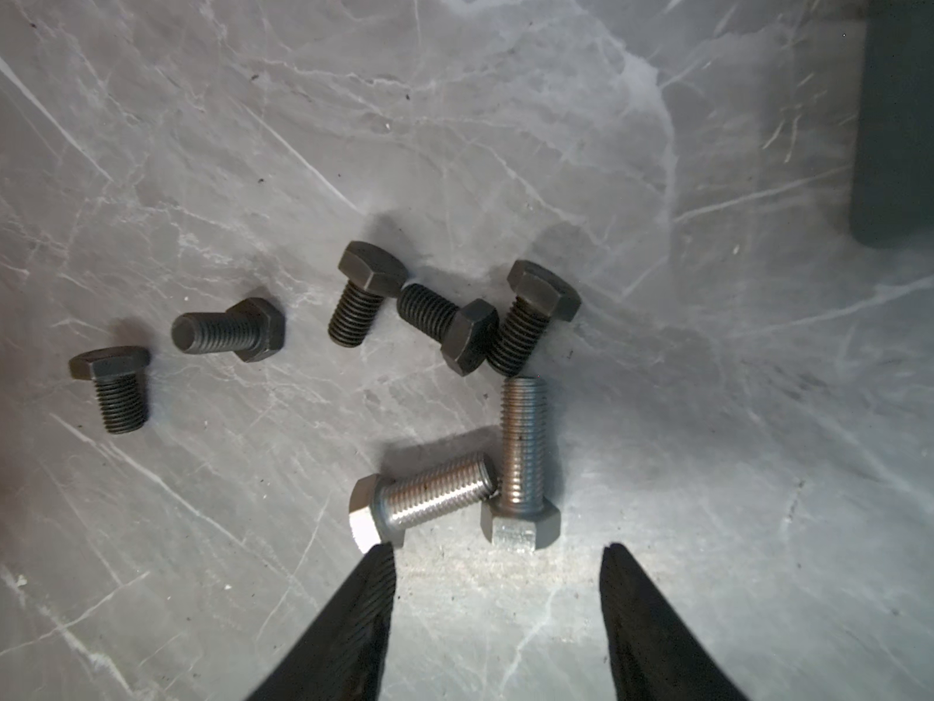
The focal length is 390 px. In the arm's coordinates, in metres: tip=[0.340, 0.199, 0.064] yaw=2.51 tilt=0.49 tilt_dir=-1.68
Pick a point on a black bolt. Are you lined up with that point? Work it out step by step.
Black bolt: pixel (110, 366)
Spot straight below the gripper: (518, 505)
Error right in the picture ≈ -0.172 m
Error up in the picture ≈ 0.037 m
Picture right, in the arm's axes = (cos(yaw), sin(yaw)) = (cos(2.51), sin(2.51)) = (-0.807, 0.590)
Picture up, in the arm's axes = (-sin(yaw), cos(yaw)) = (-0.590, -0.807)
Move = error right × picture right + error up × picture up = -0.172 × (-0.807, 0.590) + 0.037 × (-0.590, -0.807) = (0.117, -0.131) m
Target = tip + move = (0.340, 0.199) + (0.117, -0.131) = (0.457, 0.068) m
Distance to move = √(0.117² + (-0.131)²) = 0.176 m
Lined up (within 0.02 m)? 0.176 ≥ 0.02, so no
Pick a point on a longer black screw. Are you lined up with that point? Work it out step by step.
Longer black screw: pixel (546, 300)
Spot straight below the gripper: (518, 505)
Error right in the picture ≈ 0.009 m
Error up in the picture ≈ 0.061 m
Picture right, in the arm's axes = (cos(yaw), sin(yaw)) = (cos(2.51), sin(2.51)) = (-0.807, 0.590)
Picture up, in the arm's axes = (-sin(yaw), cos(yaw)) = (-0.590, -0.807)
Move = error right × picture right + error up × picture up = 0.009 × (-0.807, 0.590) + 0.061 × (-0.590, -0.807) = (-0.043, -0.044) m
Target = tip + move = (0.340, 0.199) + (-0.043, -0.044) = (0.297, 0.155) m
Distance to move = √((-0.043)² + (-0.044)²) = 0.062 m
Lined up (within 0.02 m)? 0.062 ≥ 0.02, so no
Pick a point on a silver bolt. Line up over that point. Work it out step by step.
Silver bolt: pixel (390, 507)
Spot straight below the gripper: (518, 505)
Error right in the picture ≈ -0.045 m
Error up in the picture ≈ -0.006 m
Picture right, in the arm's axes = (cos(yaw), sin(yaw)) = (cos(2.51), sin(2.51)) = (-0.807, 0.590)
Picture up, in the arm's axes = (-sin(yaw), cos(yaw)) = (-0.590, -0.807)
Move = error right × picture right + error up × picture up = -0.045 × (-0.807, 0.590) + (-0.006) × (-0.590, -0.807) = (0.040, -0.022) m
Target = tip + move = (0.340, 0.199) + (0.040, -0.022) = (0.380, 0.177) m
Distance to move = √(0.040² + (-0.022)²) = 0.046 m
Lined up to begin with (within 0.02 m)? 0.046 ≥ 0.02, so no
